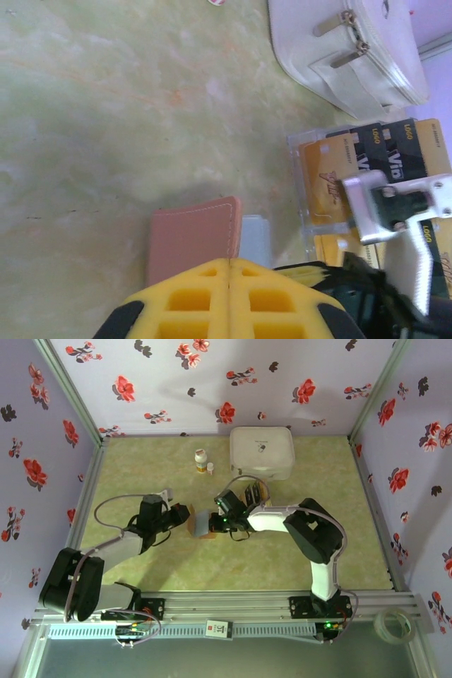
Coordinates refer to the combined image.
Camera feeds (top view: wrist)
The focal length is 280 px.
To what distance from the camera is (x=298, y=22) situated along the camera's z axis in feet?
0.927

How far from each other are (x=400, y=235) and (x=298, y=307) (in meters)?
0.122

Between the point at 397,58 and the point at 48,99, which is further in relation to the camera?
the point at 397,58

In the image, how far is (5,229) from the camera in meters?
0.122

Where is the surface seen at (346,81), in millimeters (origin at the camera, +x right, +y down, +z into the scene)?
(134, -98, 308)

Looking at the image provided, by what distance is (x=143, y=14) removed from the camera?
0.197 metres

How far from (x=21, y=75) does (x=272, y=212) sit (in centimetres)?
20.4

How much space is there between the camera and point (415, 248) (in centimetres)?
14.6

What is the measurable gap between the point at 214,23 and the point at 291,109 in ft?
0.402

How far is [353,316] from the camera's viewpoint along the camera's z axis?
5.94 inches

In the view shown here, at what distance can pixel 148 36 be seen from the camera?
0.196 metres

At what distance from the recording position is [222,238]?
121 millimetres

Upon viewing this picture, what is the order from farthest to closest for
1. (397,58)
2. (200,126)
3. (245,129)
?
(397,58) → (245,129) → (200,126)

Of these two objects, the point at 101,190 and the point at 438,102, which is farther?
the point at 438,102

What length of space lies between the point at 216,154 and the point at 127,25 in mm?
109

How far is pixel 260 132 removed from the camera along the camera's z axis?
263mm

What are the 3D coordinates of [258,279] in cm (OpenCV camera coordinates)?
(0.9, 3.0, 7.5)
